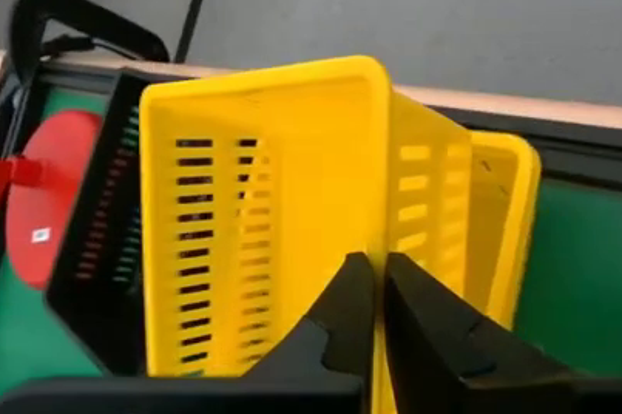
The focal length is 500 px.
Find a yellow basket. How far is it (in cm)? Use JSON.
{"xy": [304, 169], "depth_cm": 17.4}
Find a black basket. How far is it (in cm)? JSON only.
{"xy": [96, 280], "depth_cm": 30.9}
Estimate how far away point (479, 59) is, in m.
1.130
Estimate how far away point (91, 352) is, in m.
0.258
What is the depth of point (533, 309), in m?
0.190
